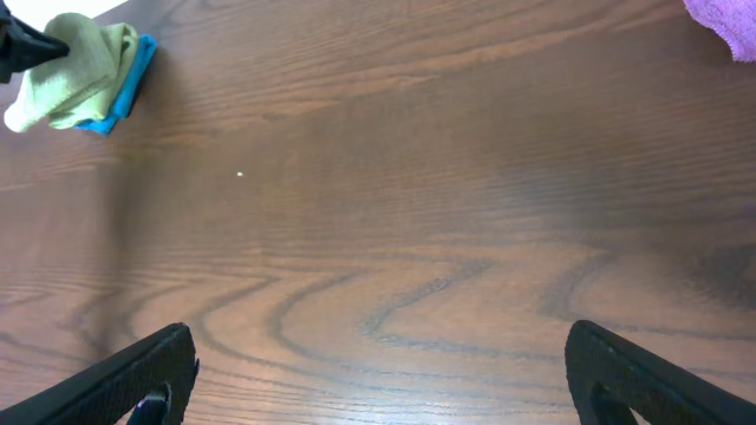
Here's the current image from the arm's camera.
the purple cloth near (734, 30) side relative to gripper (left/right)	right
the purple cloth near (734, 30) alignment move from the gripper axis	right by 23.8 cm and up by 7.5 cm
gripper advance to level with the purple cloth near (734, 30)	21.2 cm
